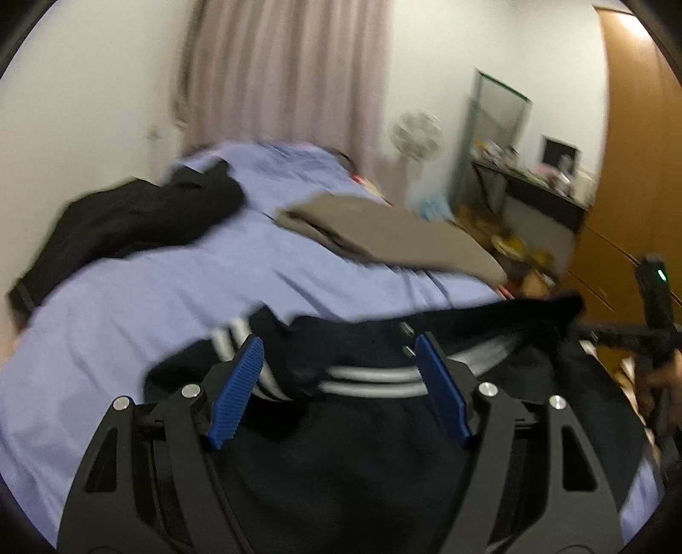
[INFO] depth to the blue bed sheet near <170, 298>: 23.0 cm
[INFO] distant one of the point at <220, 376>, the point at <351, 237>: the point at <351, 237>
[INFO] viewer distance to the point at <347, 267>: 44.9 cm
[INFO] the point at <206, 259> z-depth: 31.7 cm
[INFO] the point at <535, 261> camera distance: 150.5 cm
